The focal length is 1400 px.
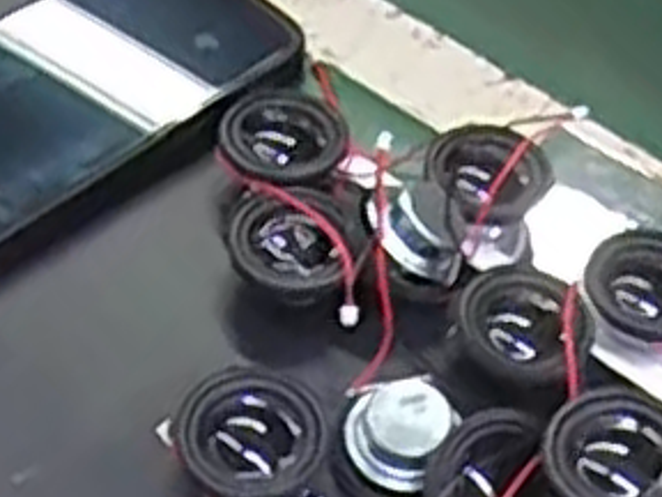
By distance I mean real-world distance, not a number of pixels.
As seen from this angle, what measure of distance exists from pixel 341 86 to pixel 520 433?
158 millimetres

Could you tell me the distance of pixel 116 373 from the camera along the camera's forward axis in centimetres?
36.9

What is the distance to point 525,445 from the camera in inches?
13.13

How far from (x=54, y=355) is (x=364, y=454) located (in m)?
0.086

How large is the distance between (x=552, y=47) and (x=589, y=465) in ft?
2.240

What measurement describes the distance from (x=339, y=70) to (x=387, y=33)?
0.022 meters

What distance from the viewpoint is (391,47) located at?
0.457m

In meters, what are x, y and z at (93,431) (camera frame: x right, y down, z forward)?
(-0.060, 0.046, 0.357)

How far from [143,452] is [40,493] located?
0.027m

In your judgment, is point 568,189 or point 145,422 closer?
point 145,422

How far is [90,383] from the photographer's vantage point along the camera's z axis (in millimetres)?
366

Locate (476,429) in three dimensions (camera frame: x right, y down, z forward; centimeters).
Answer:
(3.5, 4.3, 33.4)

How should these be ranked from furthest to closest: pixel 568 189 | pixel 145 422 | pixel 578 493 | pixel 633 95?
pixel 633 95
pixel 568 189
pixel 145 422
pixel 578 493

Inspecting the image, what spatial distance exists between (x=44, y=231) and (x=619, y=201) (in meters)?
0.167

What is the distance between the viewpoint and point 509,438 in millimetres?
334

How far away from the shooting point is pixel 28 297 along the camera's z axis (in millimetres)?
382

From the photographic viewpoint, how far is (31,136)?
0.403 meters

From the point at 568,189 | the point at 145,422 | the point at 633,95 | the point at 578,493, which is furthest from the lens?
the point at 633,95

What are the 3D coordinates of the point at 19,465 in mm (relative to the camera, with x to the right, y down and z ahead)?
(-76, 53, 348)

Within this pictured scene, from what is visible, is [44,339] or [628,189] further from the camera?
[628,189]

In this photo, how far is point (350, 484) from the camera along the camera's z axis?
0.351m

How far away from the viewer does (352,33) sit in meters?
0.457

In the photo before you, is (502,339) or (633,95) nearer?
(502,339)
